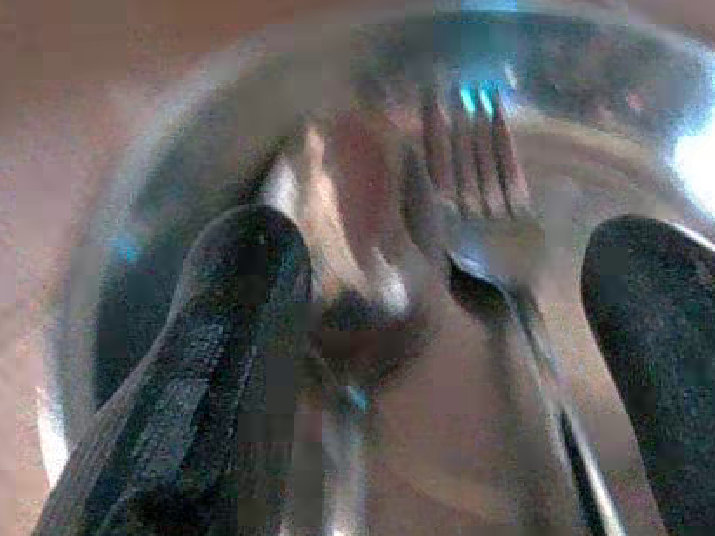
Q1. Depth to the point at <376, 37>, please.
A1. 165 mm

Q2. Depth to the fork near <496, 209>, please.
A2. 156 mm

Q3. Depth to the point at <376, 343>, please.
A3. 137 mm

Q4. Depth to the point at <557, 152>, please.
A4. 165 mm

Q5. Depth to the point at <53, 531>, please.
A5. 60 mm

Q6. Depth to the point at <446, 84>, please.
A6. 168 mm

